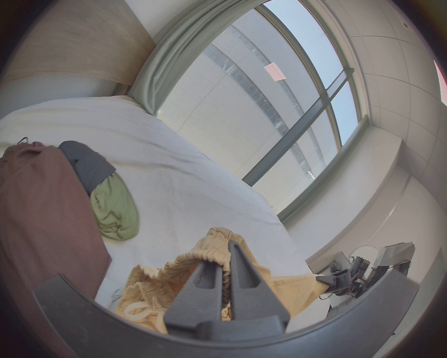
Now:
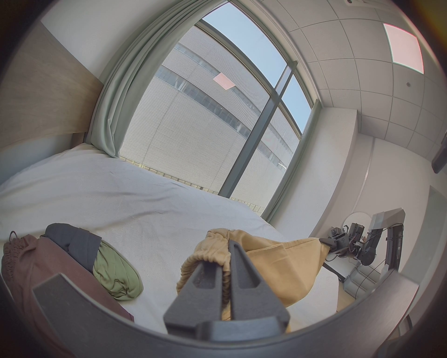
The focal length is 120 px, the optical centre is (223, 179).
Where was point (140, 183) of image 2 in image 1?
[170, 142]
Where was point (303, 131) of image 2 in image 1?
[344, 144]
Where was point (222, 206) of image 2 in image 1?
[243, 190]
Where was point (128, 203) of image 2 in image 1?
[154, 153]
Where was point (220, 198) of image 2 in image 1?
[243, 184]
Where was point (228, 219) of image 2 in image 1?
[245, 204]
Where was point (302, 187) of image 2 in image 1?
[327, 200]
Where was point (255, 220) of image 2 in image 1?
[271, 216]
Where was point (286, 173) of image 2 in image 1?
[314, 181]
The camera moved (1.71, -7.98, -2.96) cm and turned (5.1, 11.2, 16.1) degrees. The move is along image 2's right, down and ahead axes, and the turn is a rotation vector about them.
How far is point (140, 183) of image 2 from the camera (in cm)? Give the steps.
In image 1: (170, 142)
Lens distortion: too large to triangulate
Estimated depth ≈ 66.0 cm
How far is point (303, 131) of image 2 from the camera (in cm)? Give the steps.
In image 1: (344, 144)
Lens distortion: too large to triangulate
Estimated depth ≈ 193.5 cm
